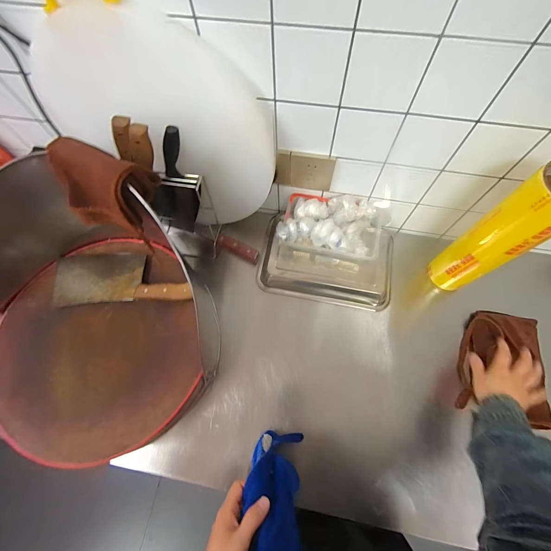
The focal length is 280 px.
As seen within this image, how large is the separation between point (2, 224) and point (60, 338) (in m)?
0.233

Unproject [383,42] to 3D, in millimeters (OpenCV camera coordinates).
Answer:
(132, -286, 348)

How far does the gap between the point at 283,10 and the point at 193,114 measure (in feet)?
0.651

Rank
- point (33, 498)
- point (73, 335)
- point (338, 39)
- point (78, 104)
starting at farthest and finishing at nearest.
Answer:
point (33, 498), point (73, 335), point (78, 104), point (338, 39)

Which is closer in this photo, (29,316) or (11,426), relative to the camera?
(11,426)

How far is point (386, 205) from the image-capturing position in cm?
69.4

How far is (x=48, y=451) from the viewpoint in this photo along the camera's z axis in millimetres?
511

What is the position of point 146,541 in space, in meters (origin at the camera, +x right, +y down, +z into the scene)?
(-0.534, 1.101, 1.176)

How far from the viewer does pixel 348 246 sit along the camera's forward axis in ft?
1.928

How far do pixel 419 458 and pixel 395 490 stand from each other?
7.5cm

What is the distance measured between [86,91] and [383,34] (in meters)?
0.456

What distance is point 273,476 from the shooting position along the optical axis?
15.58 inches

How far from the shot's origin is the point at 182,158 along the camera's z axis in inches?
20.58

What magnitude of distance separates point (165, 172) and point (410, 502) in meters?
0.742

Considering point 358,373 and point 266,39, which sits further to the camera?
point 358,373

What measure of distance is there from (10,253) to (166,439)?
0.484m

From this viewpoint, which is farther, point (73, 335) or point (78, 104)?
point (73, 335)

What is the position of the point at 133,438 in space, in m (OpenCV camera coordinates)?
(-0.247, 0.285, 0.495)

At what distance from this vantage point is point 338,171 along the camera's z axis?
21.94 inches

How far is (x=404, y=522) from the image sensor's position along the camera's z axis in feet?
1.622

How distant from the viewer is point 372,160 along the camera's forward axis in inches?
20.27

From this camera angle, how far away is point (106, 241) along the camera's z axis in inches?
25.36

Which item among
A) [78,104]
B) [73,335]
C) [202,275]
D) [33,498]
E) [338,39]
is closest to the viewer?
[338,39]
